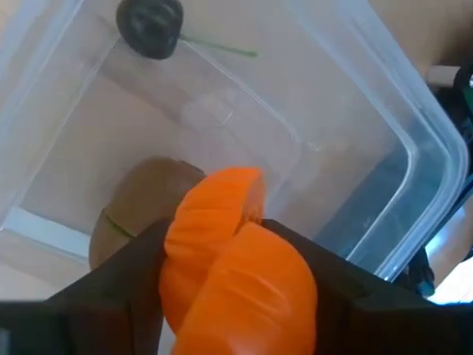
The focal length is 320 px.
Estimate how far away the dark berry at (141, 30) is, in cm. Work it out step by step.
Physical size ≈ 2.7 cm
Edge pixels: (118, 30), (180, 30)
Size in pixels = 180 - 118 = 62 px
Distance from the camera = focal length · physical size / size in pixels = 320 · 2.7 / 62 = 13.9 cm
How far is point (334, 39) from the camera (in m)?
0.17
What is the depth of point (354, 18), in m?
0.17
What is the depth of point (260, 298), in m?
0.06
